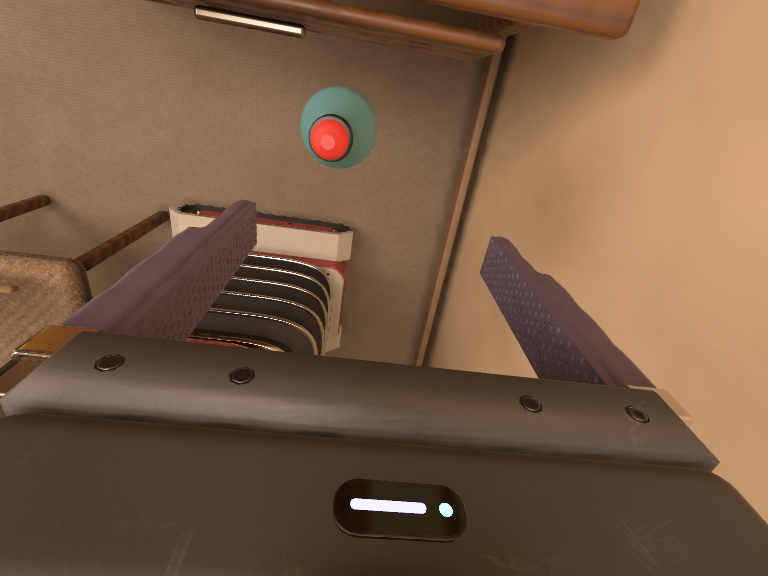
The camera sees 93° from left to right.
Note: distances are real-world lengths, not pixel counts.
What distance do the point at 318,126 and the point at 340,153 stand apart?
0.02m

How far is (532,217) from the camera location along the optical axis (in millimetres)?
824

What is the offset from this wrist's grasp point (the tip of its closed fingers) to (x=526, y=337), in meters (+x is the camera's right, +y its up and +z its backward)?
(0.065, -0.048, 0.054)

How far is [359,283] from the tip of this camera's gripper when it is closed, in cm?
130.1

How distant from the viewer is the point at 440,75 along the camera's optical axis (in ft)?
3.82

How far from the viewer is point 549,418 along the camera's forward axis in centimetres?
7.4

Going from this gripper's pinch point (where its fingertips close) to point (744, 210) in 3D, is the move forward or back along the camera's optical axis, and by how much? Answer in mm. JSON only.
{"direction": "forward", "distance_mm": 171}

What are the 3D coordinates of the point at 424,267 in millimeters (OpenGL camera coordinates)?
(163, 83, -1480)

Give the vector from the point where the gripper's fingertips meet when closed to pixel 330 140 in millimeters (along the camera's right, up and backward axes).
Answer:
(-33, 79, -57)

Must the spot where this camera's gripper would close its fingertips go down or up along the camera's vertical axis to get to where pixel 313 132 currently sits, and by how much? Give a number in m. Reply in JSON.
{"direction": "up", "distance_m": 0.087}

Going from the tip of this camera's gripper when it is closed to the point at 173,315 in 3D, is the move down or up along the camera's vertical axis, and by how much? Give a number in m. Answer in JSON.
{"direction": "down", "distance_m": 0.036}

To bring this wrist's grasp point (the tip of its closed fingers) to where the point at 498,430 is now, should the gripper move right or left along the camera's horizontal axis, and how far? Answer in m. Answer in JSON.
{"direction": "right", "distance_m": 0.027}

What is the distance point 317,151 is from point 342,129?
2.5 cm

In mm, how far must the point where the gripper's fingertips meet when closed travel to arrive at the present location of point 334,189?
1175

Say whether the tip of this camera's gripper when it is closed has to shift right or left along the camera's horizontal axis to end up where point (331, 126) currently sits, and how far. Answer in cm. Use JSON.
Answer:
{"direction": "left", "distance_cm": 3.3}

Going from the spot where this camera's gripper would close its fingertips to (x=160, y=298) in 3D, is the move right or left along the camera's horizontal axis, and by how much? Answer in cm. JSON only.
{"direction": "left", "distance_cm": 6.0}

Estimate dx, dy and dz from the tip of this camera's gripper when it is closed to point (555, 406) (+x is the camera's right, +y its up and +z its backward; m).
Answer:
(0.041, -0.052, 0.130)

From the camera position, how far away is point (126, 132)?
1210 mm

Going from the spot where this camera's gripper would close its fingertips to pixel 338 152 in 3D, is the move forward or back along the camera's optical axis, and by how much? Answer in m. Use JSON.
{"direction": "forward", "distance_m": 0.067}

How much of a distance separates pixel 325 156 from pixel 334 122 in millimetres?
25
